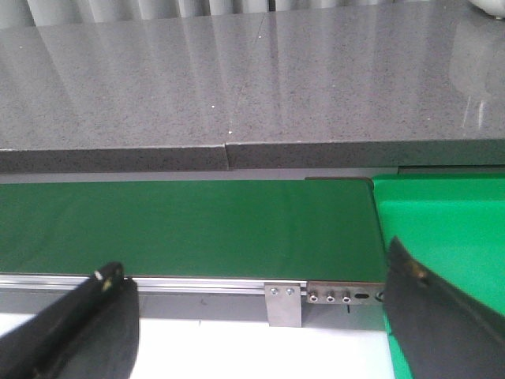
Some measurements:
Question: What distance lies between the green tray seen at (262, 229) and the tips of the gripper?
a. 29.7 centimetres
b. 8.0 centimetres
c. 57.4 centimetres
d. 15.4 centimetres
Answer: a

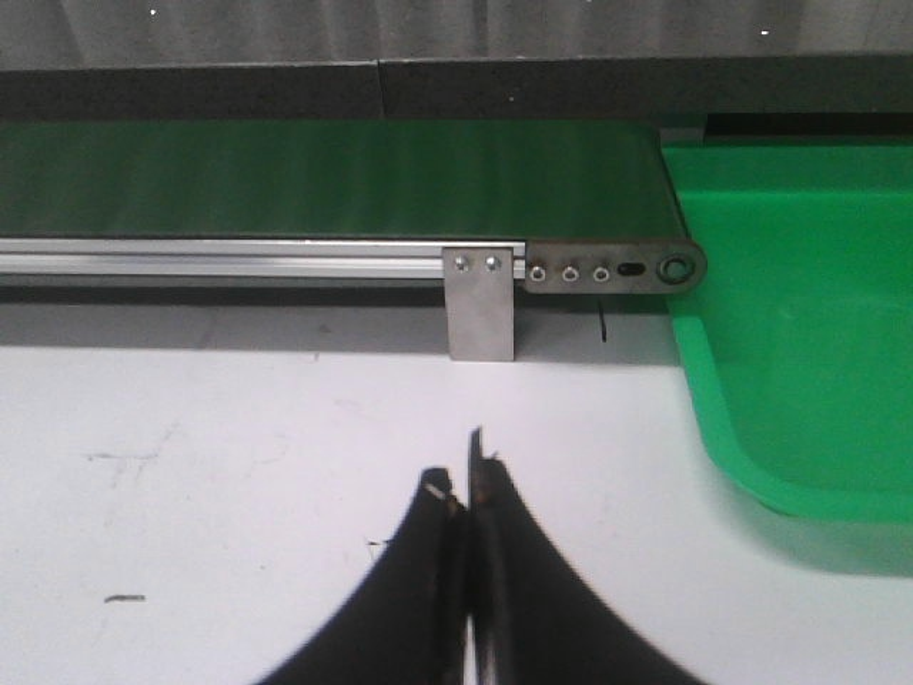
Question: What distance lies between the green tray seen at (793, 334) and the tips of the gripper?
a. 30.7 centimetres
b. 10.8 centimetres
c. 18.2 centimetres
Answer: a

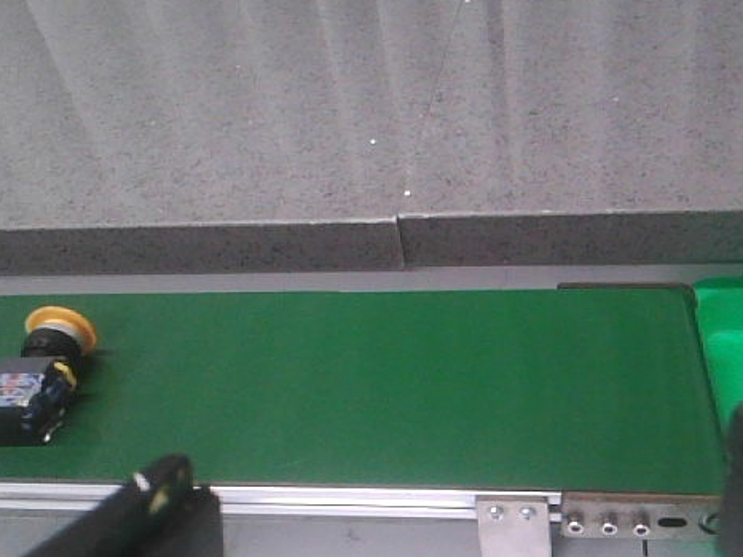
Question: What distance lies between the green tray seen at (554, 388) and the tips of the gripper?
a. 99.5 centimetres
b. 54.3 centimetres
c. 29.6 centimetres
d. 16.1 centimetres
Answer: c

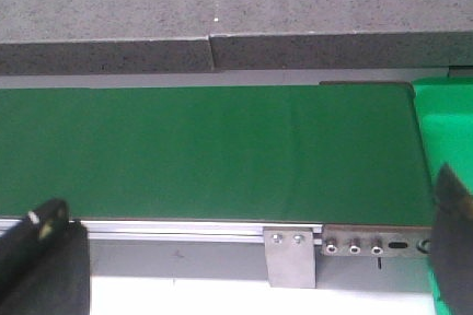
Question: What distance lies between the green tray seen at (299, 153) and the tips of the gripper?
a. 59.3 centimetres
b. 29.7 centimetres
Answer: b

